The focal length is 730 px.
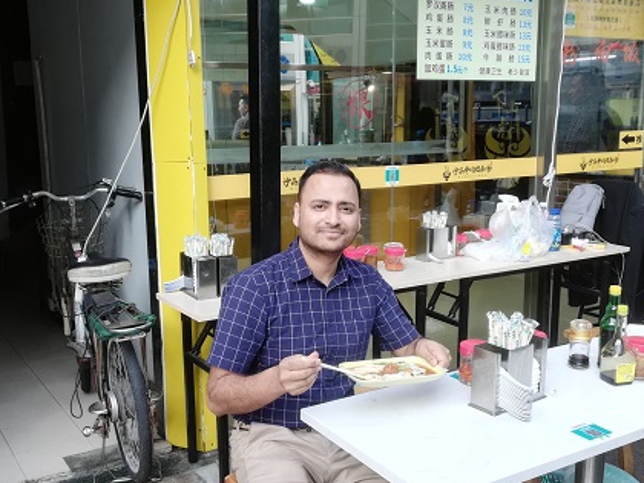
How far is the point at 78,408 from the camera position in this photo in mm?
3740

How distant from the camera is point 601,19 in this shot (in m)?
4.46

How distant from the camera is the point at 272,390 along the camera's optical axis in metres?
1.86

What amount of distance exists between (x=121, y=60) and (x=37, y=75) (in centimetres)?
251

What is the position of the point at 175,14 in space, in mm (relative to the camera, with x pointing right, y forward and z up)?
(-621, 3124, 961)

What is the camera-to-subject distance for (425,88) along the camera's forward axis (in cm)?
388

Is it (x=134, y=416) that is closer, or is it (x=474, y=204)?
(x=134, y=416)

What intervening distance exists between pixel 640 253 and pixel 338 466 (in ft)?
9.00

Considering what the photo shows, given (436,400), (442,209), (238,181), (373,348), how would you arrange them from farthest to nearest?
(442,209) > (238,181) > (373,348) > (436,400)

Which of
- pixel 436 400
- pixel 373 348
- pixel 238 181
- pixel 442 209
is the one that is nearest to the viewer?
pixel 436 400

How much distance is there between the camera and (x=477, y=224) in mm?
4283

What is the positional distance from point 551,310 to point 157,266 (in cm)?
231

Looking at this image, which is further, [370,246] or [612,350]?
[370,246]

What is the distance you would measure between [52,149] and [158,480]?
354cm

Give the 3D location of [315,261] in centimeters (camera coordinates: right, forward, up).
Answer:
(-2, 214, -6)

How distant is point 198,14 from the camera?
3108 millimetres

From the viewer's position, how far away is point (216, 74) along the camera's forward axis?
3254 millimetres

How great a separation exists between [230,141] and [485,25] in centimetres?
161

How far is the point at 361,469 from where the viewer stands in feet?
6.79

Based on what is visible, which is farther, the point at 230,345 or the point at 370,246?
the point at 370,246

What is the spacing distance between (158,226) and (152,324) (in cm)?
45

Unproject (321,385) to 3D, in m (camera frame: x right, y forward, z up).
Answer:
(0.00, 2.13, -0.42)

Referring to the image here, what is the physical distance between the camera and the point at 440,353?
2085mm
